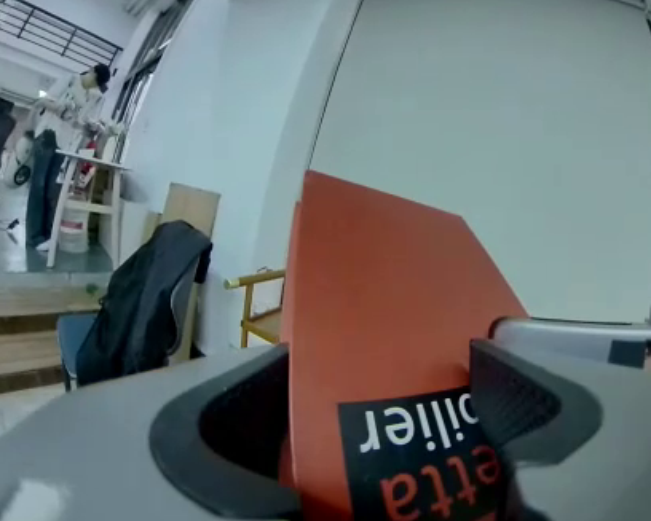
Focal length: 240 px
1. Which of these is closer to the viewer: the point at [498, 316] or the point at [184, 163]? Answer in a sentence.
Of the point at [498, 316] and the point at [184, 163], the shallower in depth is the point at [498, 316].
2. How far is it from the point at [511, 133] over to the point at [498, 316]? Roughly is fine. Answer in a sentence.
Measured in 3D, the distance from the point at [511, 133] to the point at [498, 316] is 990 mm.
3. Who's farther from the camera here, the point at [572, 270] or the point at [222, 305]? Answer in a sentence.
Out of the point at [572, 270] and the point at [222, 305], the one further from the camera is the point at [222, 305].
4. If you measured straight from the point at [527, 78] to the point at [463, 8] with a ruler, what would you get? Roughly is fine. Answer in a sentence.
A string stretched from the point at [527, 78] to the point at [463, 8] would measure 560 mm.
5. distance from the point at [572, 270] to the point at [184, 163]? Roughly is fine. Answer in a sentence.
As the crow flies, the point at [572, 270] to the point at [184, 163] is 2147 mm.
